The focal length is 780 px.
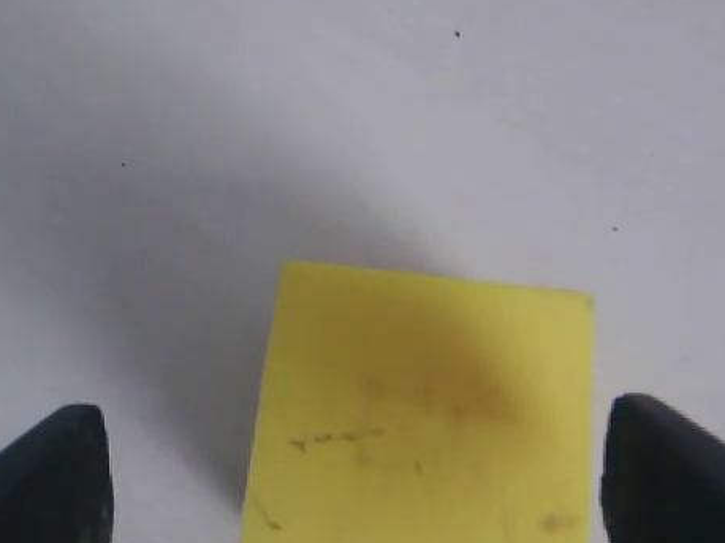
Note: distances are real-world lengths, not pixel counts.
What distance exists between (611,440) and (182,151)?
14.9 centimetres

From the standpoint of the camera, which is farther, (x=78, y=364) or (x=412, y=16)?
(x=412, y=16)

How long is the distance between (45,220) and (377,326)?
119 millimetres

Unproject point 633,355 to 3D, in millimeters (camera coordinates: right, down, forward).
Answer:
(70, 21, 204)

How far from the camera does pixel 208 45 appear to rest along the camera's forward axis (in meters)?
0.23

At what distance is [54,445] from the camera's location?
0.10 meters

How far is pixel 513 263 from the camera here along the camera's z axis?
0.693 feet

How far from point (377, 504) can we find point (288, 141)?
0.12 meters

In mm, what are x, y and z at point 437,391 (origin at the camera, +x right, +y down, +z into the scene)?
(14, 22, 144)

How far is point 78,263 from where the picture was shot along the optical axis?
216 millimetres

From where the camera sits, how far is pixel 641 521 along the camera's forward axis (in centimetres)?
10.9

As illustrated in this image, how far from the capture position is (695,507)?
3.72 inches

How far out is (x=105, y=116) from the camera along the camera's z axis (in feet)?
0.74

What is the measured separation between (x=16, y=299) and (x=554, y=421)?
0.489 ft

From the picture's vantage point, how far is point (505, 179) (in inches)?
8.55

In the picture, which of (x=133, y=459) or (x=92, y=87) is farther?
(x=92, y=87)

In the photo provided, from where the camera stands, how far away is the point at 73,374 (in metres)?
0.21

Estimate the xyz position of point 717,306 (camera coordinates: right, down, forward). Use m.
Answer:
(0.092, 0.009, 0.207)

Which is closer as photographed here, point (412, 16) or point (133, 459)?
point (133, 459)

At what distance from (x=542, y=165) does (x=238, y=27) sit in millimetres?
99

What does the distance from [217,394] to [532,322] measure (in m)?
0.09
